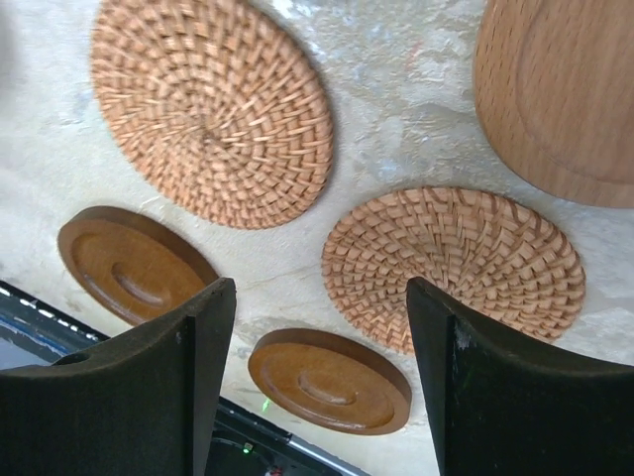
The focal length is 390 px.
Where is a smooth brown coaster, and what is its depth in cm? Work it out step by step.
Pixel: (333, 382)
Opposite edges: (254, 350), (408, 412)
Span in the image = √((408 - 254)² + (412 - 350)²) = 166 px
Physical span ≈ 10.3 cm
Distance from the camera = focal length · physical span / span in the image = 390 · 10.3 / 166 = 24.2 cm
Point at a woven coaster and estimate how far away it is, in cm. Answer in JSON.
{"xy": [212, 99], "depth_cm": 13.9}
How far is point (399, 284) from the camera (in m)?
0.174
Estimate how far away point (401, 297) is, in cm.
17.9
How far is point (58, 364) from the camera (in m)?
0.071
